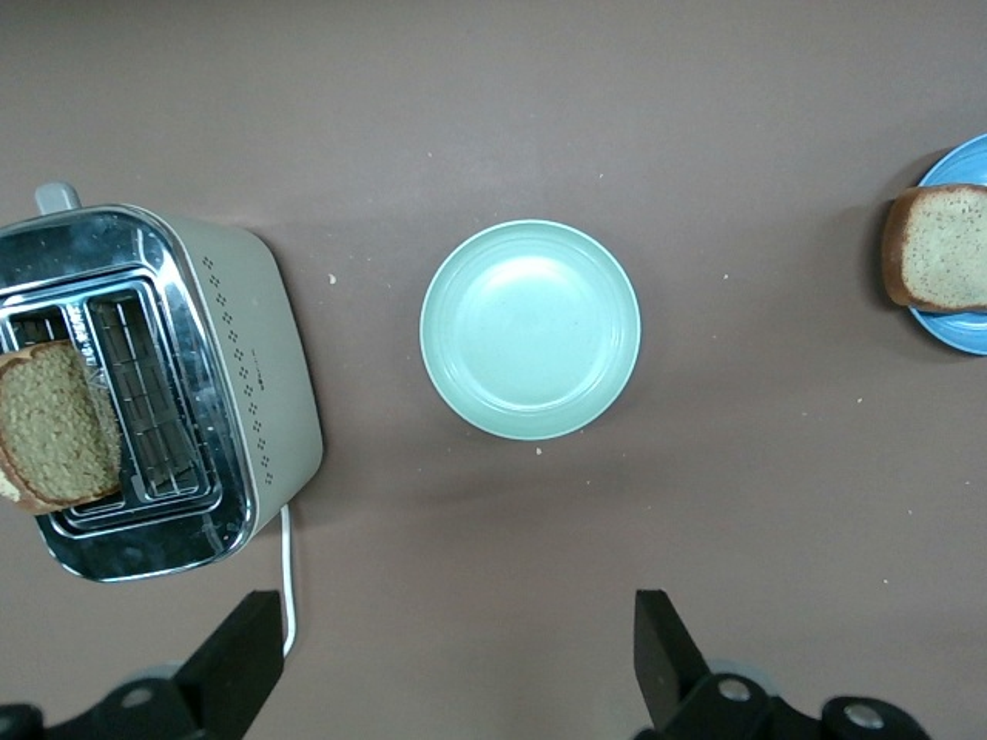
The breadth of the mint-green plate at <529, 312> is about 19.7 cm.
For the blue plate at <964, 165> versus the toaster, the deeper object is the blue plate.
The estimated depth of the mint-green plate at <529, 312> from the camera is 55.1 cm.
